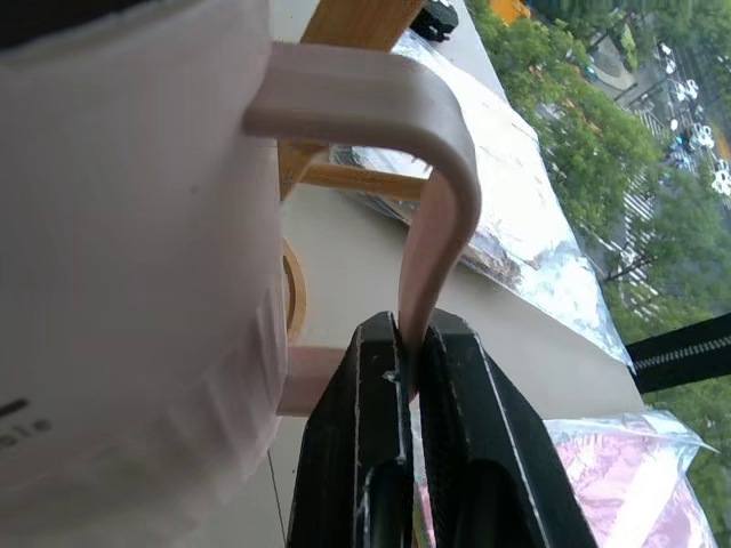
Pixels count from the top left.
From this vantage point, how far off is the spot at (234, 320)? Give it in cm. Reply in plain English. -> The range from the camera to the spot at (234, 320) is 7.8 cm.
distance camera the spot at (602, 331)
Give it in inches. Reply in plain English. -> The spot at (602, 331) is at a depth of 16.7 in.
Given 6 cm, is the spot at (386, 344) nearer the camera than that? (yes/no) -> no
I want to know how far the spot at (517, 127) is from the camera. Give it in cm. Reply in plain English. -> In this image, the depth of the spot at (517, 127) is roughly 51.0 cm.
